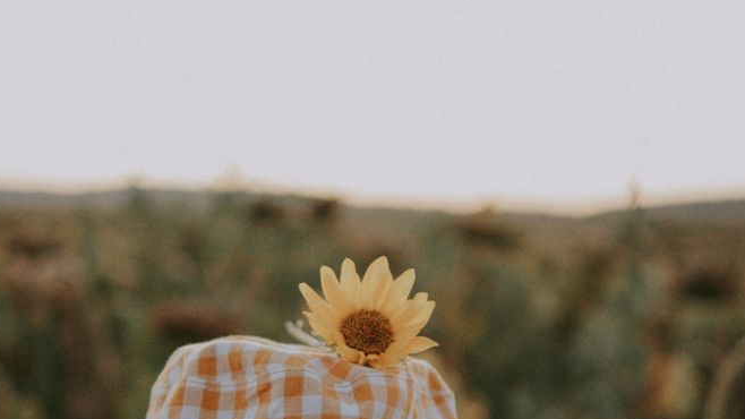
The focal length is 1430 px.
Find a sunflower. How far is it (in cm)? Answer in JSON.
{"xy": [368, 314], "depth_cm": 93.5}
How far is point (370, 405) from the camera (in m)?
0.90
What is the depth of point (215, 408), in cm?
92.5
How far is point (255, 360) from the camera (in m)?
0.92
